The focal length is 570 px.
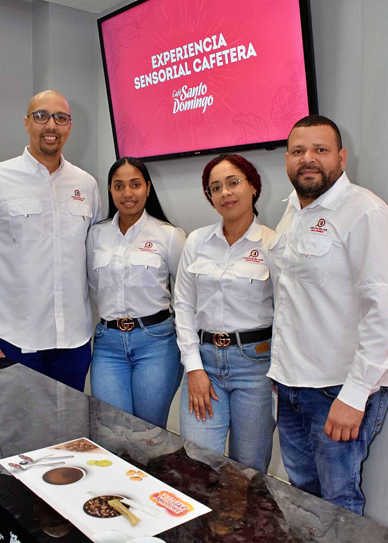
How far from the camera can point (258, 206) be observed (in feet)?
9.67

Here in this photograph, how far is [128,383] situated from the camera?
2.50 m

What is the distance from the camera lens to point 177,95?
10.6 ft

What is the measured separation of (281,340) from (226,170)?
0.73m

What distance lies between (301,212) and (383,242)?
0.34m

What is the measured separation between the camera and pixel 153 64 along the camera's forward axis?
332cm

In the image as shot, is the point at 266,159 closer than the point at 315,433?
No

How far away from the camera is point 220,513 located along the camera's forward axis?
3.61 feet

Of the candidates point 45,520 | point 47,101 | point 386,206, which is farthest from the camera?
point 47,101

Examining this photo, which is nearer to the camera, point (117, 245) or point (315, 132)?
point (315, 132)

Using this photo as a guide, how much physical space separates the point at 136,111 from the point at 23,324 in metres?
1.57

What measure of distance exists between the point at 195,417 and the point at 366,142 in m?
1.21

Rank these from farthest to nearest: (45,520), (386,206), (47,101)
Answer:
1. (47,101)
2. (386,206)
3. (45,520)

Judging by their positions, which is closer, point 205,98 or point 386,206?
point 386,206

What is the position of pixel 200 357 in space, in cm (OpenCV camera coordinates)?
(2, 34, 226)

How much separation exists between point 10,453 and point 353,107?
1.93 metres

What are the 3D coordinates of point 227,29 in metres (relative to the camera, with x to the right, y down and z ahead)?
(0.16, -1.20, 2.84)

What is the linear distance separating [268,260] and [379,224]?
52 cm

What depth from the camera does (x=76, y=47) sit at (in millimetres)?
4030

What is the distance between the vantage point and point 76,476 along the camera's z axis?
1.20 meters

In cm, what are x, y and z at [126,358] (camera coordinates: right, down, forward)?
(-30, 38, 248)

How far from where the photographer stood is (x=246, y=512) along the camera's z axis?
43.7 inches

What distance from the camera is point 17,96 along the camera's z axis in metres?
4.07
